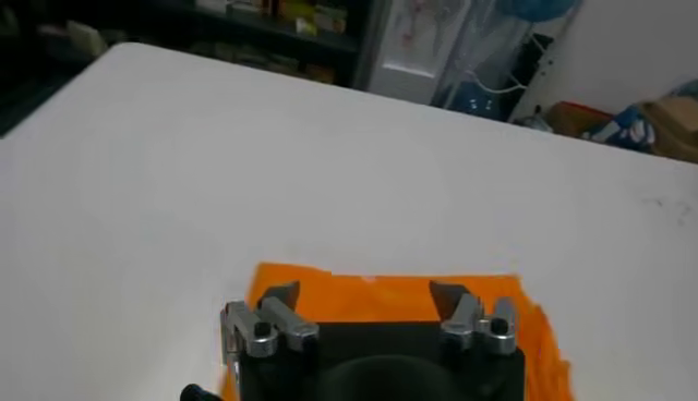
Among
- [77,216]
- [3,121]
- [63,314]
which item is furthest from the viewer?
[3,121]

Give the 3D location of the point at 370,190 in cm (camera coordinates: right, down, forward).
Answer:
(2.1, -1.6, 42.3)

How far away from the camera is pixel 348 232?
369 millimetres

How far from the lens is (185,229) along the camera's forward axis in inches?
12.86

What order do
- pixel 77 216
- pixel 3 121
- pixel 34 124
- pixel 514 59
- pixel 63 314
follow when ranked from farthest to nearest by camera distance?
pixel 514 59
pixel 3 121
pixel 34 124
pixel 77 216
pixel 63 314

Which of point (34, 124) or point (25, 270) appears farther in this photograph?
point (34, 124)

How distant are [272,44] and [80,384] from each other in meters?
1.81

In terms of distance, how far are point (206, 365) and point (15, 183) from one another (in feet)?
0.82

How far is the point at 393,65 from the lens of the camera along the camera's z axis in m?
1.53

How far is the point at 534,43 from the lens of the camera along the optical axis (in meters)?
1.68

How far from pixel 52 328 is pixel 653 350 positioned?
52.0cm

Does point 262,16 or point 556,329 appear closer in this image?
point 556,329

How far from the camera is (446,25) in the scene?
1.42 metres

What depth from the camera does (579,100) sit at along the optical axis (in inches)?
78.90

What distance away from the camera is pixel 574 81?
6.309 feet

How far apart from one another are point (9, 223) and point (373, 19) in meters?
1.57

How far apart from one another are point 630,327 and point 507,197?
0.629ft

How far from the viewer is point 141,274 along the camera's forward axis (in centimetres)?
28.8

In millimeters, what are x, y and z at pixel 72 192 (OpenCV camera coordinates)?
(-258, -11, 327)

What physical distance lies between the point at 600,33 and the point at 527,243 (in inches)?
74.76

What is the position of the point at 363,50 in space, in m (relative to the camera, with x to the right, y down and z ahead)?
(0.052, -0.700, 1.635)

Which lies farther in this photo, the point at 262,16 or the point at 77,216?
the point at 262,16

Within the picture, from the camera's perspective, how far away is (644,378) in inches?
12.79
